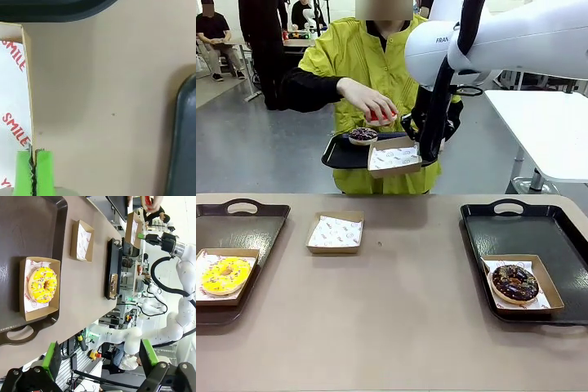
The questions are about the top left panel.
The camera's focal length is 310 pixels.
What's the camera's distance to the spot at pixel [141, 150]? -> 14.6 in
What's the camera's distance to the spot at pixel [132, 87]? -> 13.9 in
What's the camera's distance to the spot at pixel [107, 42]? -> 13.5 in
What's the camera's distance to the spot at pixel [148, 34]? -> 13.5 in
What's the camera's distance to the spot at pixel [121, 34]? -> 13.4 in
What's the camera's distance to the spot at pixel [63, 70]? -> 13.6 in
